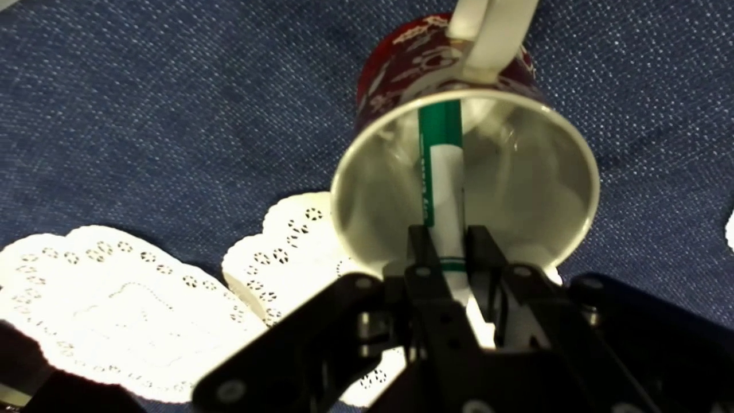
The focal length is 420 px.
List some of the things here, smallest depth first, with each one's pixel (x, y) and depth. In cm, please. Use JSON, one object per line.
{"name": "white paper doily", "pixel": [298, 252], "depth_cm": 28.4}
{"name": "white paper doily", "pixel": [104, 304], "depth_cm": 33.7}

